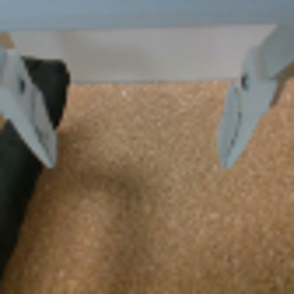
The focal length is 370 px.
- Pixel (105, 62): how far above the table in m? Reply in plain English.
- Measured up from the table, pixel (105, 62) is at 0.033m.
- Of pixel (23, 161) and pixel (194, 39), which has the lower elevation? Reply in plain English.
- Of pixel (23, 161) and pixel (194, 39), pixel (194, 39) is lower.
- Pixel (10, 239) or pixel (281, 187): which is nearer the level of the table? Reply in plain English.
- Of pixel (10, 239) and pixel (281, 187), pixel (281, 187) is lower.
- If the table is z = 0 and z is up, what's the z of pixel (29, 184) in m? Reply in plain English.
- Relative to the table, the height of pixel (29, 184) is 0.150m.
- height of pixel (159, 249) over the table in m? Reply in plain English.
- Relative to the table, the height of pixel (159, 249) is 0.000m.
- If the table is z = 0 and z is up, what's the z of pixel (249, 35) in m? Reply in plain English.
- Measured up from the table, pixel (249, 35) is at 0.061m.
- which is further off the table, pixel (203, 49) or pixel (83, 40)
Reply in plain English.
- The one that's higher is pixel (83, 40).
